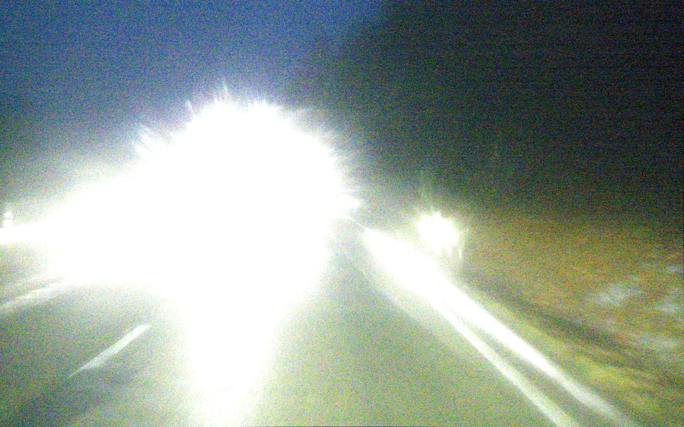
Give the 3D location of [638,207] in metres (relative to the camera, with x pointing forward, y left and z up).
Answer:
(19.30, -4.72, 0.03)

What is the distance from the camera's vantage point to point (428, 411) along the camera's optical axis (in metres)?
8.36

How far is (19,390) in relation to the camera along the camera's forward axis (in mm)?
9244

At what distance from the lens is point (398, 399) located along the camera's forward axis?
880cm

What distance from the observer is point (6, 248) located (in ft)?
84.6

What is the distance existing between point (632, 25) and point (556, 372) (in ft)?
50.9

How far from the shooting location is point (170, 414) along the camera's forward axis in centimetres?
831

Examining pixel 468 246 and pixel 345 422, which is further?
pixel 468 246

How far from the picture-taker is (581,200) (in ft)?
74.9

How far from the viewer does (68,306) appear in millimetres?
15864

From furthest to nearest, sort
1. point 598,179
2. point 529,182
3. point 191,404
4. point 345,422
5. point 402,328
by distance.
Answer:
1. point 529,182
2. point 598,179
3. point 402,328
4. point 191,404
5. point 345,422

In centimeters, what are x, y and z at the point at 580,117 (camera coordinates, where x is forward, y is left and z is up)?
(3121, -615, 234)

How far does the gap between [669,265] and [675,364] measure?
4352 millimetres

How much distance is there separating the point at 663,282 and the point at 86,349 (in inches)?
262

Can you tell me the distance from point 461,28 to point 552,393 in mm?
30423

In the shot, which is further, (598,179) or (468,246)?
(468,246)

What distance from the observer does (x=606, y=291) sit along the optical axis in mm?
15158

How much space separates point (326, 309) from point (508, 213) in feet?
45.7

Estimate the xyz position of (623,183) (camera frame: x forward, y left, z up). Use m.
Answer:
(21.52, -5.01, 0.45)

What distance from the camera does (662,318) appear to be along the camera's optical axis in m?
12.4

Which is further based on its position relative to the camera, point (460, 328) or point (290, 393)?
point (460, 328)

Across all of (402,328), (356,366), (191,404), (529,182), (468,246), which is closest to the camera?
(191,404)

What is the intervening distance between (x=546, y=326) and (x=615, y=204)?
28.0ft
